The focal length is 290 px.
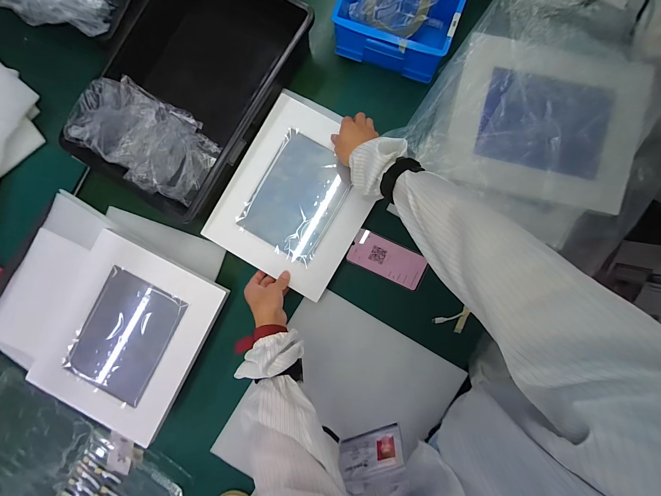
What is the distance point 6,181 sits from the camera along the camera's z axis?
0.58 metres

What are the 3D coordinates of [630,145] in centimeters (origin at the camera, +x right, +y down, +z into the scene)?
(49.8, -17.0, 47.5)

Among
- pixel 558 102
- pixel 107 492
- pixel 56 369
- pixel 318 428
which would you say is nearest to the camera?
pixel 318 428

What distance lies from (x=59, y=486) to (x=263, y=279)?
0.58m

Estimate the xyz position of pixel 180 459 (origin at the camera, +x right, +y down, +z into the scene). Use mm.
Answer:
(-289, 407, 552)

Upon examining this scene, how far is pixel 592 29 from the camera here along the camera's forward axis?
43.3cm

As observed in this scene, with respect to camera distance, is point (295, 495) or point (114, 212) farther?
point (114, 212)

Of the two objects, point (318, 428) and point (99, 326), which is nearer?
point (318, 428)

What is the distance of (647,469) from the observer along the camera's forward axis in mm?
148

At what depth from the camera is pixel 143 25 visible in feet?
1.74

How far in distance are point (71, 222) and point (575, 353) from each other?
736 millimetres

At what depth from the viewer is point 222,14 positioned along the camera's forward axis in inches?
22.85

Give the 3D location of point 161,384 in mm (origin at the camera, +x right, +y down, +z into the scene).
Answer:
(-291, 236, 494)

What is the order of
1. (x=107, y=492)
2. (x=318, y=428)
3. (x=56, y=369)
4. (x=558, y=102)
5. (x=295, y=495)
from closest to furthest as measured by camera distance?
(x=295, y=495), (x=318, y=428), (x=558, y=102), (x=56, y=369), (x=107, y=492)

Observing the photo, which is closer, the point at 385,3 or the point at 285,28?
the point at 385,3

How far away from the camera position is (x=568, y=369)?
208 mm

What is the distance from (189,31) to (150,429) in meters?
0.75

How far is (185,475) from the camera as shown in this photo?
548mm

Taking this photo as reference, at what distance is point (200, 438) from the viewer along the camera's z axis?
1.837 ft

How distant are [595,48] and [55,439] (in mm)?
1176

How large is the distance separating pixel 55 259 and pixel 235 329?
344 millimetres

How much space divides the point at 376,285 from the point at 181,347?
36.0cm

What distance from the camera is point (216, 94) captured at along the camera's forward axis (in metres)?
0.64
